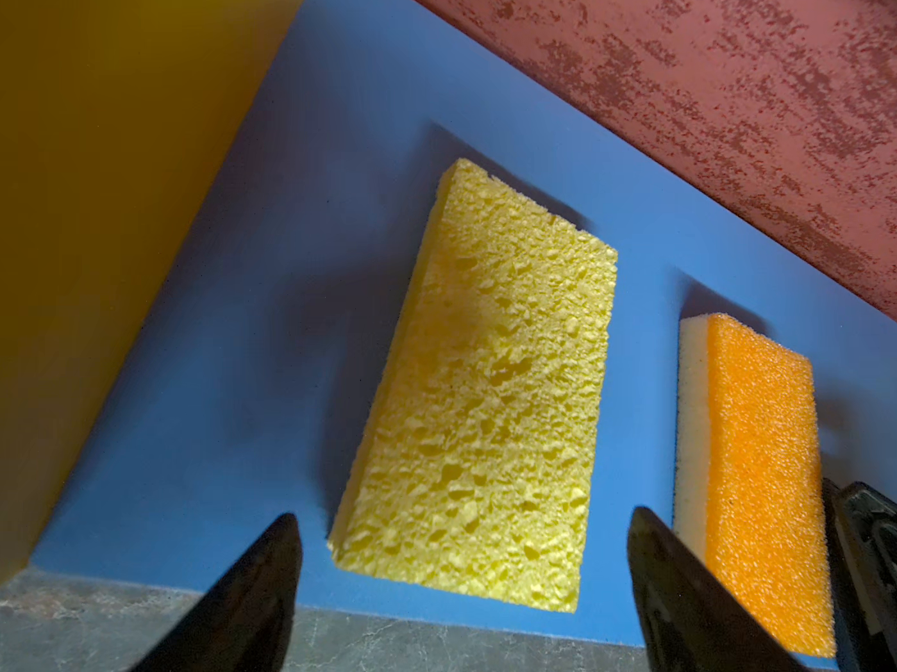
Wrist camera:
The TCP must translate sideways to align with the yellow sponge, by 0.7 cm right.
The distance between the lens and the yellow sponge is 13.6 cm.
